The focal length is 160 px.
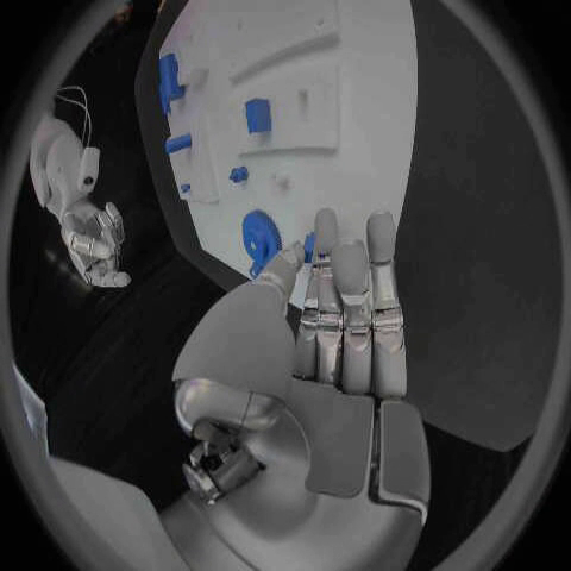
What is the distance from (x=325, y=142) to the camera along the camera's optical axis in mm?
97

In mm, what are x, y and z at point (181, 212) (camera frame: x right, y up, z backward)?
(-281, 157, -360)

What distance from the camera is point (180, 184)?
0.848 ft

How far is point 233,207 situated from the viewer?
0.209 metres

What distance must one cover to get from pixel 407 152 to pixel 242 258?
9.68 inches

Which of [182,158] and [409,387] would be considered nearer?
[409,387]

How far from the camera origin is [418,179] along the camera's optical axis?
0.267 ft

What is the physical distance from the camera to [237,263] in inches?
11.06

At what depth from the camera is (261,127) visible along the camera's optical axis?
0.343 ft

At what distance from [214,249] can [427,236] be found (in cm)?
34.1

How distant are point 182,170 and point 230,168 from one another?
0.469ft

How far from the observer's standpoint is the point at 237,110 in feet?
0.404

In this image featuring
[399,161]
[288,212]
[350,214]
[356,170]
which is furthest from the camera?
[288,212]

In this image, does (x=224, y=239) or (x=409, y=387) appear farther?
(x=224, y=239)

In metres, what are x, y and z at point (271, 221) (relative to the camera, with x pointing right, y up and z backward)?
(-0.017, 0.057, -0.173)

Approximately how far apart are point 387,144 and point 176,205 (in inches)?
18.68

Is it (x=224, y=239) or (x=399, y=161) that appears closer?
(x=399, y=161)

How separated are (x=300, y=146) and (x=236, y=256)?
197mm

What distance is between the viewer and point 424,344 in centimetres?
13.3

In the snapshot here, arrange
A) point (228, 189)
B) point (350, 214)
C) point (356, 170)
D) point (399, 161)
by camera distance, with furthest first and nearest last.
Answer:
point (228, 189)
point (350, 214)
point (356, 170)
point (399, 161)

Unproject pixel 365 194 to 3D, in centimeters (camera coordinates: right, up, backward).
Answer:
(6.0, 5.6, -10.7)

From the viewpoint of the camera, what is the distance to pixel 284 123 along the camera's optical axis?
4.12 inches

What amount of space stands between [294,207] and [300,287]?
0.085m
